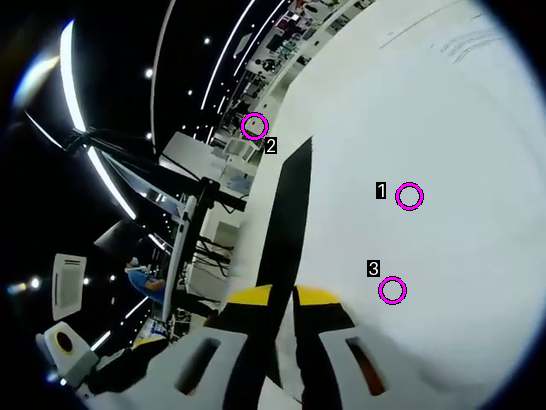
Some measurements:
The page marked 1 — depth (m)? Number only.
0.087

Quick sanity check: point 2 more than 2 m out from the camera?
Yes.

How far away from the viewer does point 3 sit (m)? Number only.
0.075

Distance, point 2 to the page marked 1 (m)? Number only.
2.768

